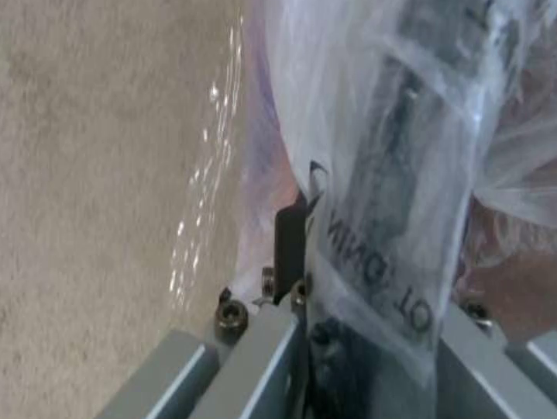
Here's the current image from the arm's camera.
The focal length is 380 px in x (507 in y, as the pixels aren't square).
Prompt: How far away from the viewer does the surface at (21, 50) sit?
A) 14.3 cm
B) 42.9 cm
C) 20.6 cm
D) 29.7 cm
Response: B

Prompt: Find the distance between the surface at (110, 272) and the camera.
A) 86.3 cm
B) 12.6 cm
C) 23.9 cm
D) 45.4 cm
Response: D

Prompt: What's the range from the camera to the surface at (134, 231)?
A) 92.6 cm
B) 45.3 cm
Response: B

